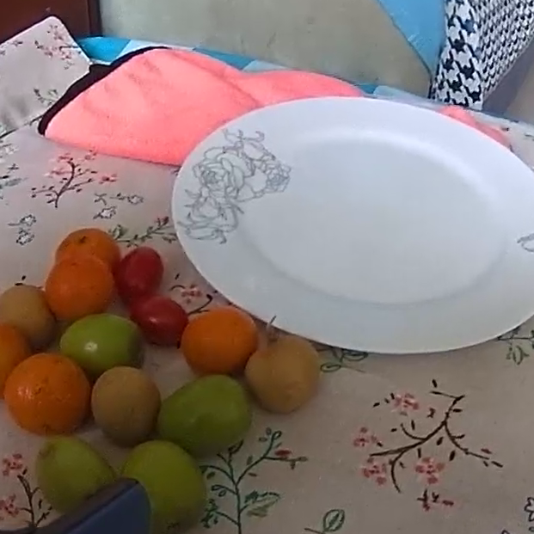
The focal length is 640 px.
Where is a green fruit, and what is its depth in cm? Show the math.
Location: (205, 414)
Endpoints: (162, 437), (246, 395)
Span in pixels = √((246 − 162)² + (437 − 395)²) = 94 px
Physical span ≈ 3.5 cm
Distance from the camera = focal length × physical span ÷ span in pixels = 640 × 3.5 ÷ 94 = 23.8 cm
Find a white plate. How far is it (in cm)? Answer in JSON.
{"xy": [364, 224], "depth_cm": 33.0}
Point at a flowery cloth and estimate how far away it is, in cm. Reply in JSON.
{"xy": [392, 518], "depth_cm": 22.6}
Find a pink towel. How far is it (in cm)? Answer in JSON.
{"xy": [153, 103], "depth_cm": 36.9}
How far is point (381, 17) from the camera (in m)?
0.449
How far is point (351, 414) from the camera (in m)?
0.253
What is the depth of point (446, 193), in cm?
35.5
